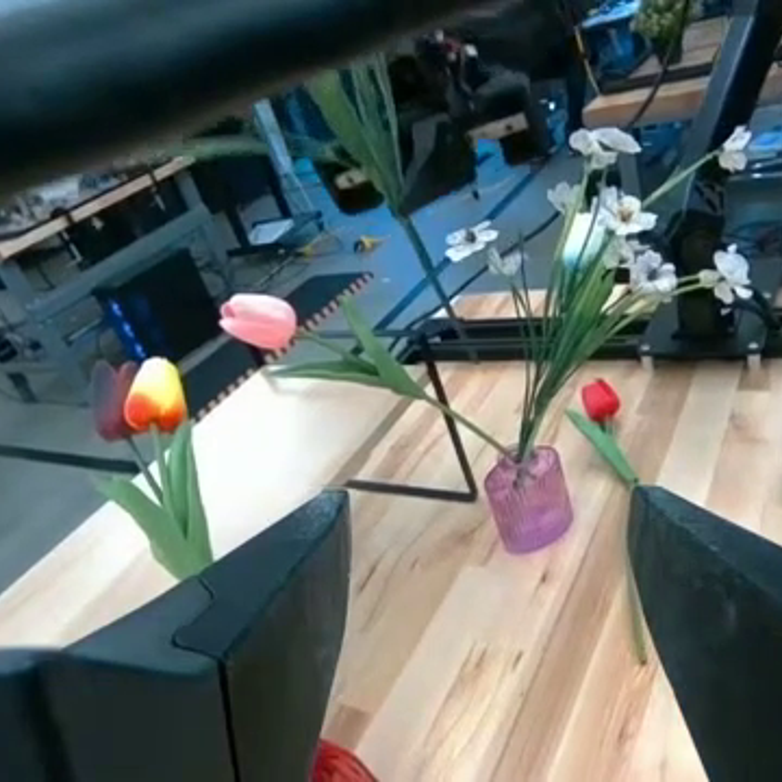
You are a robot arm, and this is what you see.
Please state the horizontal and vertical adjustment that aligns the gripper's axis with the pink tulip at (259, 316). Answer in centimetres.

left: 11.7, down: 4.6

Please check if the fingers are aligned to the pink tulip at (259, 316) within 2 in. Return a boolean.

False

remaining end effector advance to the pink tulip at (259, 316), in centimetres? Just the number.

32.9

